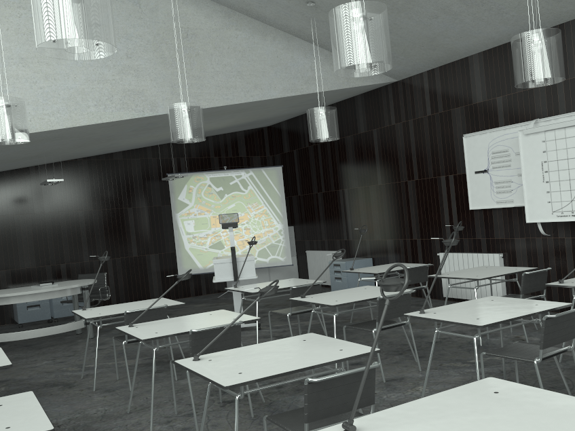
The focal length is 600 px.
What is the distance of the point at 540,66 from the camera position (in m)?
4.39

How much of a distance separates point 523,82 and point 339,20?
6.31 feet

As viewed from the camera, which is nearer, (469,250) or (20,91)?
(20,91)

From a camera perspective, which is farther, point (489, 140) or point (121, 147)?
point (121, 147)

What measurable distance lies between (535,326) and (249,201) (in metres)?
5.78

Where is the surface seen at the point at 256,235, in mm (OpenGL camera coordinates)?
(-540, -362, -10707)

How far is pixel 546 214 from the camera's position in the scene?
6.66 m

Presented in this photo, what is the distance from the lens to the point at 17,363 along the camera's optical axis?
677cm

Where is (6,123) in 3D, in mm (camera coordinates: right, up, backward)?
(-2401, 788, -5243)

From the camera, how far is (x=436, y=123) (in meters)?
8.33

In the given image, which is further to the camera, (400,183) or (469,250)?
(400,183)

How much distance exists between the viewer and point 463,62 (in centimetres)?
786

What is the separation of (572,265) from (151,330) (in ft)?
15.8

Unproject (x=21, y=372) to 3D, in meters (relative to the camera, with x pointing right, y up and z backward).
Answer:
(-2.75, -1.63, -6.29)

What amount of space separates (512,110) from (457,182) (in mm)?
1252

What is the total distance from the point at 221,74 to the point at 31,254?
485cm

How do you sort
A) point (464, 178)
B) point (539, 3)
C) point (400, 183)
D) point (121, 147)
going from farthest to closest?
point (121, 147) > point (400, 183) > point (464, 178) > point (539, 3)

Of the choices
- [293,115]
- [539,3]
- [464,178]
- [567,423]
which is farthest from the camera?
[293,115]

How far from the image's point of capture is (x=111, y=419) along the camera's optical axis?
449cm

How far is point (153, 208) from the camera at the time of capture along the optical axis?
1109cm

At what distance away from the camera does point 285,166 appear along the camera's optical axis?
39.3 ft

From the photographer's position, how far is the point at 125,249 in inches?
426

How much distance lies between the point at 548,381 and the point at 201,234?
7.15 meters
